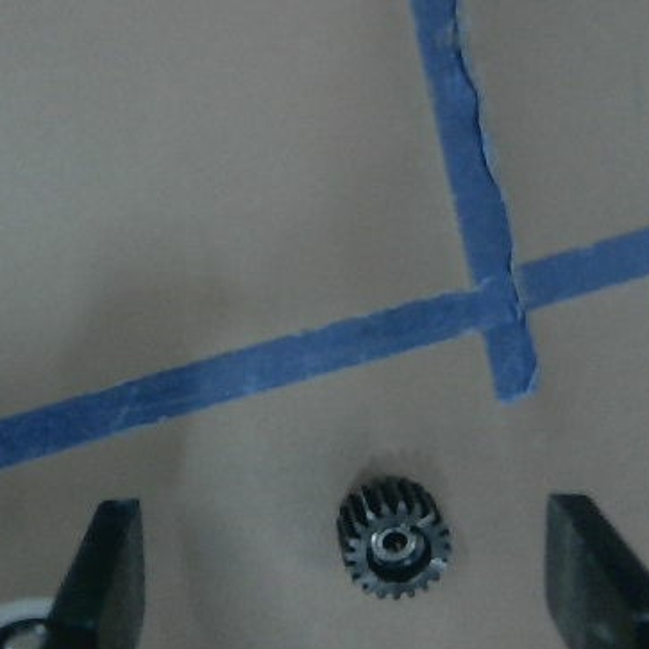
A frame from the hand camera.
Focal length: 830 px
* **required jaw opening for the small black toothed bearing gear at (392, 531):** 2.2 cm.
